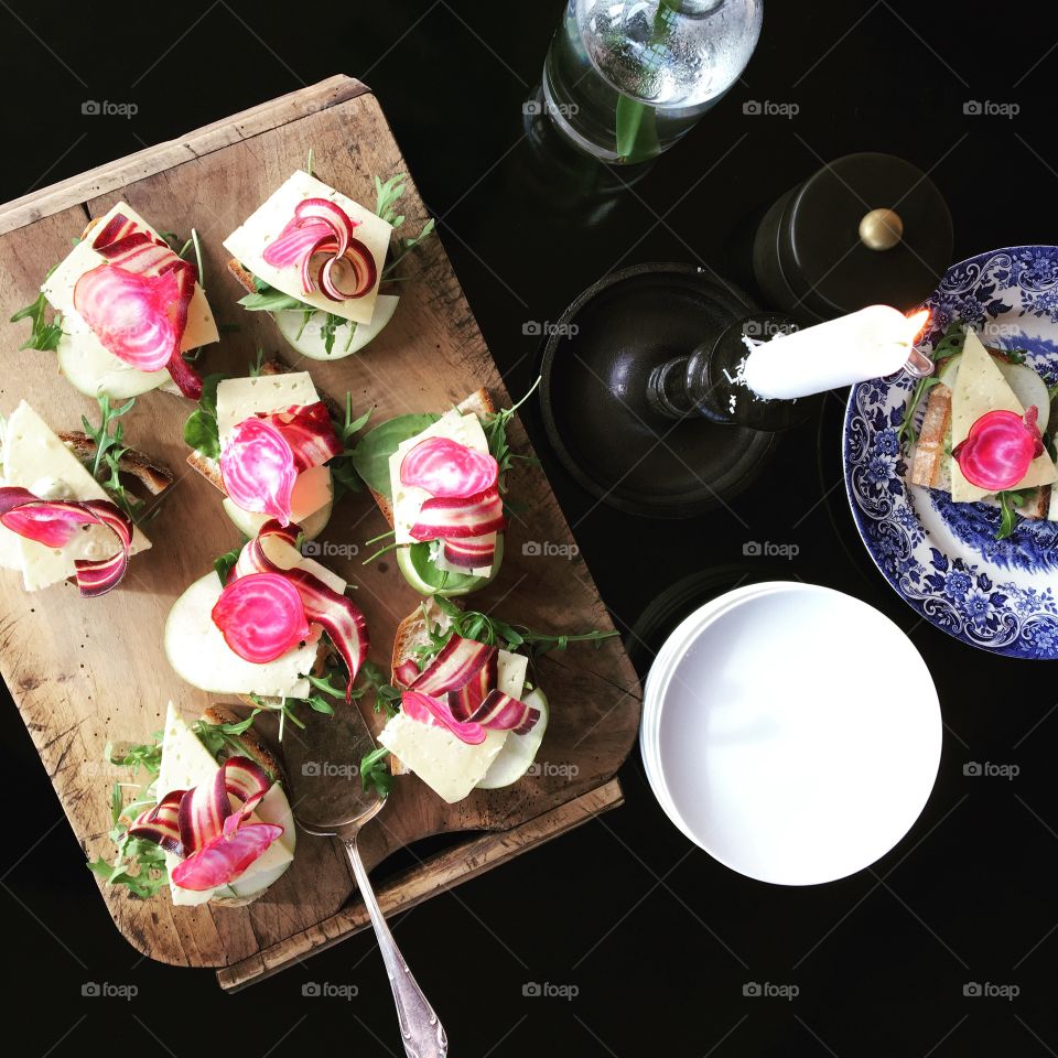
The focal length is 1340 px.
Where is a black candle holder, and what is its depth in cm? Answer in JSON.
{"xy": [660, 390], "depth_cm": 69.6}
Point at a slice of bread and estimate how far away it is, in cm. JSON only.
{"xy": [258, 758], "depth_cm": 66.1}
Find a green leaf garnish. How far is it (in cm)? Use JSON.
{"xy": [494, 633], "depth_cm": 65.4}
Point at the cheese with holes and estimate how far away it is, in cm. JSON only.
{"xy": [203, 773], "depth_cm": 64.5}
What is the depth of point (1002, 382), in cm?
68.6
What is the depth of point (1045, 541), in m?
0.714
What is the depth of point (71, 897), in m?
0.714
